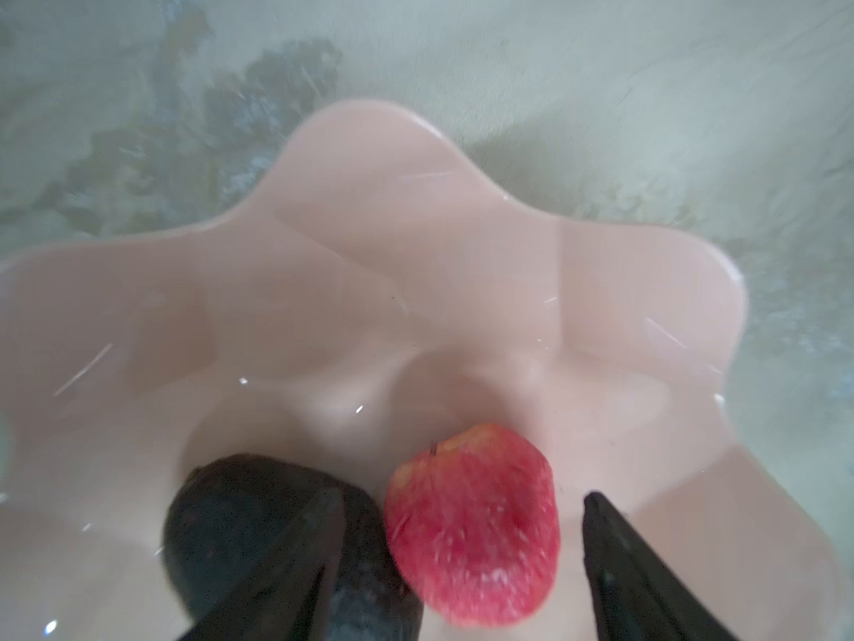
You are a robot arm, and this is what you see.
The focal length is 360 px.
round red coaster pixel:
not in the image
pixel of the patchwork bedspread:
patchwork bedspread not visible
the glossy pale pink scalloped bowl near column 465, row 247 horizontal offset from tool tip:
right 0.3cm
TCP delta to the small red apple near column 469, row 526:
right 0.4cm / down 1.7cm / forward 0.9cm
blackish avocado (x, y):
column 225, row 532
